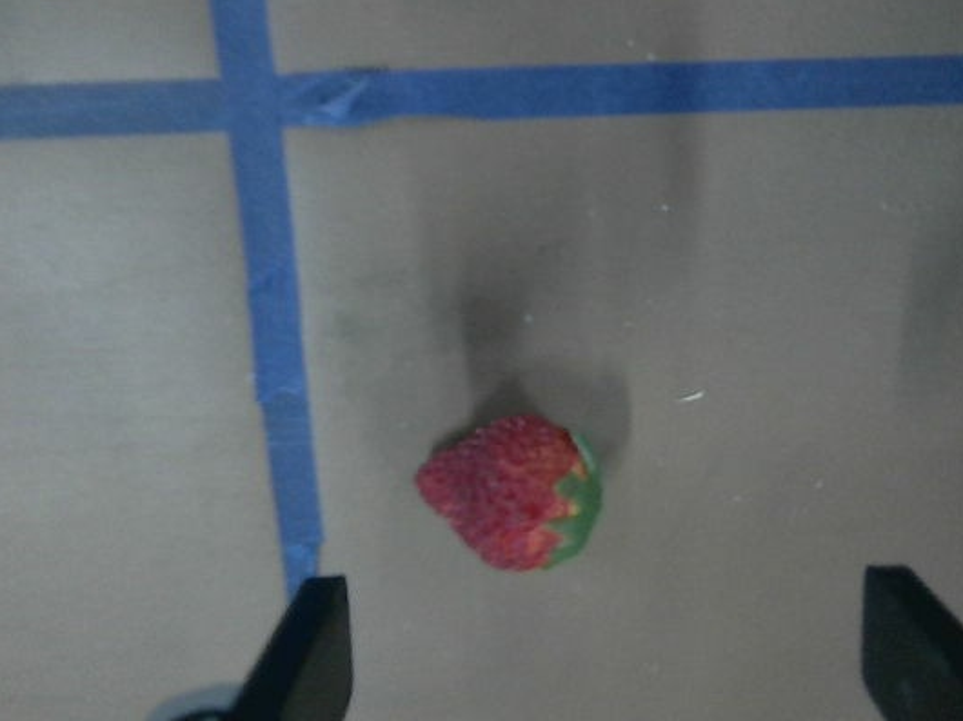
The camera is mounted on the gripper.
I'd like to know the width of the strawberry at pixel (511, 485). Around 3.2 cm across.
